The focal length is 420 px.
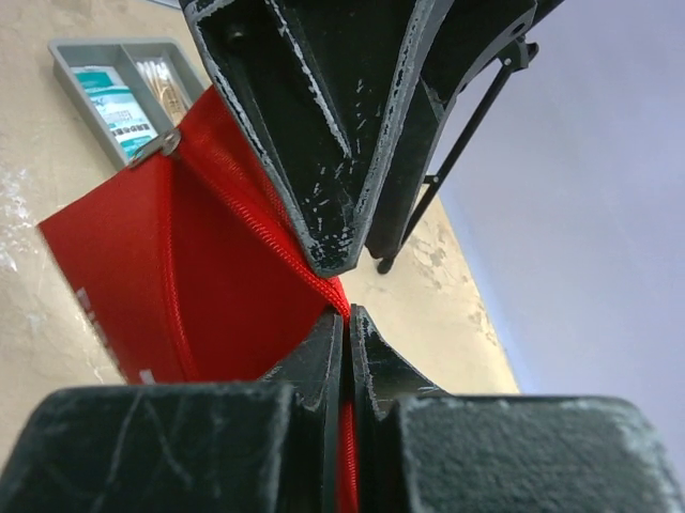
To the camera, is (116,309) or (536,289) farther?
(536,289)

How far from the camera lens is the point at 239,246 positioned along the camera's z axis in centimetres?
13.6

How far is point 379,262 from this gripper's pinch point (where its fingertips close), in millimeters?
468

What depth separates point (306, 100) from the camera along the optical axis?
0.378 ft

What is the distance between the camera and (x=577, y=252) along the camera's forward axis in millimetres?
661

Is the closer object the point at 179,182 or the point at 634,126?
the point at 179,182

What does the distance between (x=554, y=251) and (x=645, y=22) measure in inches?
13.42

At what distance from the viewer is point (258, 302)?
0.140 m

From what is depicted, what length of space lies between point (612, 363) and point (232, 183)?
0.693 meters

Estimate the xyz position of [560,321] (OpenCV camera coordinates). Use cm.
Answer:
(34.3, 9.5, 68.6)

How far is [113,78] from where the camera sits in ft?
1.489

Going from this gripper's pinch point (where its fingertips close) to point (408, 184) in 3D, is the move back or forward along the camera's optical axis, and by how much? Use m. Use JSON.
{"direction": "forward", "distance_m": 0.028}

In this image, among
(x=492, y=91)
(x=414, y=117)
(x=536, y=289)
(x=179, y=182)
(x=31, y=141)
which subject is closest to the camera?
(x=179, y=182)

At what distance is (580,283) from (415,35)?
0.662 m

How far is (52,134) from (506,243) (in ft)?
2.171

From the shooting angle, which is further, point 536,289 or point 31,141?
point 536,289

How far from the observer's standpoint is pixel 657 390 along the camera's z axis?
59.9 centimetres

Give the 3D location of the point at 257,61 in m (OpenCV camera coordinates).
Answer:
(-0.026, -0.056, 0.115)

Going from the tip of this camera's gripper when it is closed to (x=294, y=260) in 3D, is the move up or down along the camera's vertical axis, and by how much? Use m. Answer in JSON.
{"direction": "up", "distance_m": 0.019}

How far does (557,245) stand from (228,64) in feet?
2.223

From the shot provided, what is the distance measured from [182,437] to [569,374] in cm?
76.7

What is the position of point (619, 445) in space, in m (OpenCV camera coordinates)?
(0.020, 0.013, 0.031)

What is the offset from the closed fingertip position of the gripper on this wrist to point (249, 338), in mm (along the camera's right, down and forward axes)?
(-33, 8, -7)

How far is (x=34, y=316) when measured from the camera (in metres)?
0.337

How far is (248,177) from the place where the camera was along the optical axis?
13.0 cm

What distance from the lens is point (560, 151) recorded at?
667 mm

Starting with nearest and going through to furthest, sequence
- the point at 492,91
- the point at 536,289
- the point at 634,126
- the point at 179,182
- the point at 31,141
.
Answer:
1. the point at 179,182
2. the point at 31,141
3. the point at 492,91
4. the point at 634,126
5. the point at 536,289
